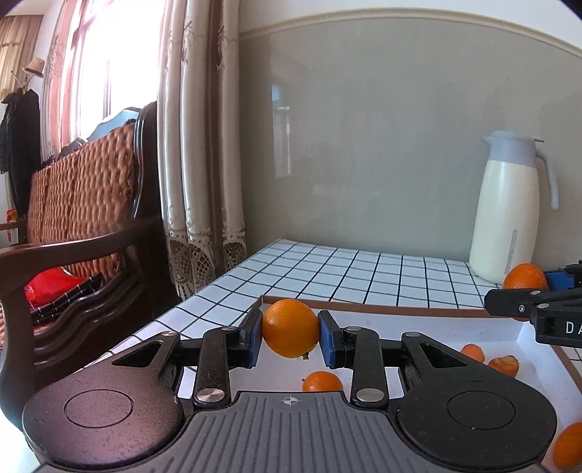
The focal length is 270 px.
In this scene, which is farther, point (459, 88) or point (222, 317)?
point (459, 88)

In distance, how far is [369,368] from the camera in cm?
7.5

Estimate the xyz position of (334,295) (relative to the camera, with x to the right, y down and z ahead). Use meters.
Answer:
(0.063, 0.064, 0.392)

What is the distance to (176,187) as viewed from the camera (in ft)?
1.864

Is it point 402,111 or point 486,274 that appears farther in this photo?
point 402,111

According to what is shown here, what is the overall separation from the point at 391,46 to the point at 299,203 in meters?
0.430

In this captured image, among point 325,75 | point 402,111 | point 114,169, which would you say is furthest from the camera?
point 114,169

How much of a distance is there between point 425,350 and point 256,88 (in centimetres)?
67.8

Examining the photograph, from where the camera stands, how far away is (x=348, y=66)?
0.486 meters

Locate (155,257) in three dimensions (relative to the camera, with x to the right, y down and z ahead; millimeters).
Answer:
(-358, 13, 655)

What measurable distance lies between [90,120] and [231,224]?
4.183 ft

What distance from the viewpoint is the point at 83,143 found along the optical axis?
2.812 feet

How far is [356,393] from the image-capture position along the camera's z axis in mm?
63

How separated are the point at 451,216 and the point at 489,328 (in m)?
0.315

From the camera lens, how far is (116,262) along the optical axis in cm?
63.6

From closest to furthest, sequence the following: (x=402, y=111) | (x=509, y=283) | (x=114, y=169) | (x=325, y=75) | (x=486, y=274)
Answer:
(x=509, y=283), (x=486, y=274), (x=402, y=111), (x=325, y=75), (x=114, y=169)

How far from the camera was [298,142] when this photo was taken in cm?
58.7

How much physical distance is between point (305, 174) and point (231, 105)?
0.776 ft

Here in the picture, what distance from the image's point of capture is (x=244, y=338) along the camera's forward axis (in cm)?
10.8

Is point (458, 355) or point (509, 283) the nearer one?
point (458, 355)

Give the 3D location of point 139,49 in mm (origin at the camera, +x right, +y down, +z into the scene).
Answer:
(-668, -894, 808)

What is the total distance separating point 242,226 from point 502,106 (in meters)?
0.663

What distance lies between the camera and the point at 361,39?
1.482 ft
